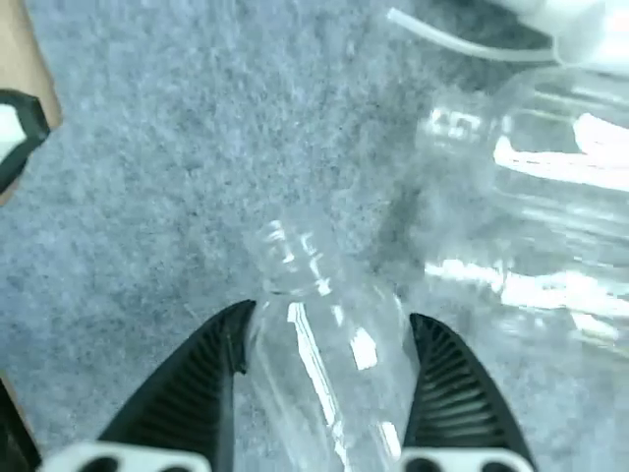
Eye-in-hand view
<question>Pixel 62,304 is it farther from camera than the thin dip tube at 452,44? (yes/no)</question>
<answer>yes</answer>
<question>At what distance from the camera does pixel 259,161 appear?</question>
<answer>~13.9 cm</answer>
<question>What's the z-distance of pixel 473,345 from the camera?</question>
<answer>~16.1 cm</answer>
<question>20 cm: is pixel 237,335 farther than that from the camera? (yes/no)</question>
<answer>no</answer>
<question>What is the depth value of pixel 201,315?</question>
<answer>~15.4 cm</answer>
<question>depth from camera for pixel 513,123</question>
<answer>~13.7 cm</answer>
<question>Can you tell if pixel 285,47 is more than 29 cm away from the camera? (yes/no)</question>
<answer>no</answer>
